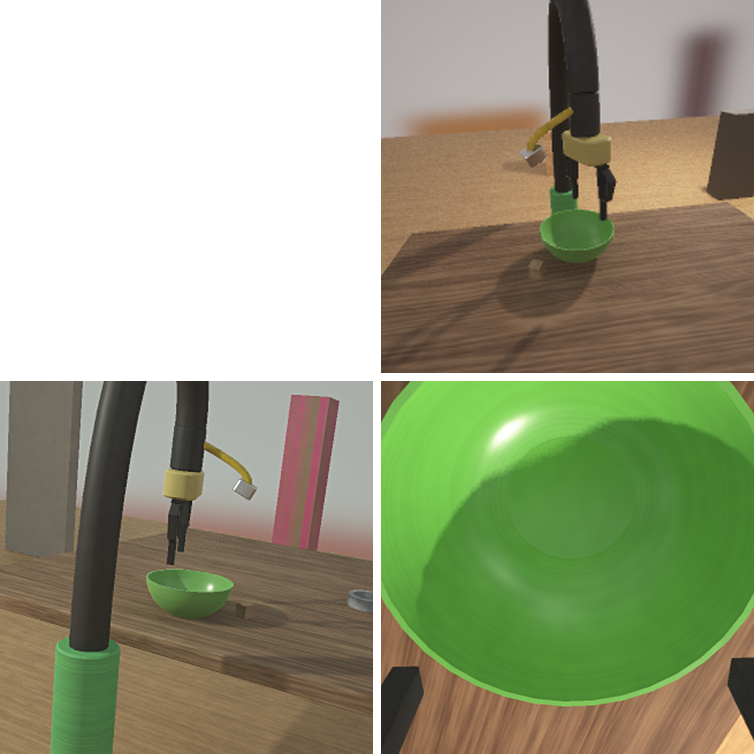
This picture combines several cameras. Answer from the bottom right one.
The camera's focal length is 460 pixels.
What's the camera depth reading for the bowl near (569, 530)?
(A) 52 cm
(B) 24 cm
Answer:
B
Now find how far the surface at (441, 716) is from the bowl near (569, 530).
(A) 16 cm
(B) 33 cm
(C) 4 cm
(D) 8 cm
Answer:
A
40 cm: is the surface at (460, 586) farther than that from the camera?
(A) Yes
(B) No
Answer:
B
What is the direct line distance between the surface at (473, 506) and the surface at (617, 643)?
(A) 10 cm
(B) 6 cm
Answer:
A
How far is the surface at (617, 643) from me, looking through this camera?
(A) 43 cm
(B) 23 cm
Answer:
B
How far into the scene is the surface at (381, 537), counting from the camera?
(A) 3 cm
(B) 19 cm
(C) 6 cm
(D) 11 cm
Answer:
B
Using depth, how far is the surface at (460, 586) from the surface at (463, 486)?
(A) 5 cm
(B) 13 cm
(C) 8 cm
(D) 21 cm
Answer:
A
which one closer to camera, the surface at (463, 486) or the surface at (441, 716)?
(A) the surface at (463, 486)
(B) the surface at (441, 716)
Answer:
A
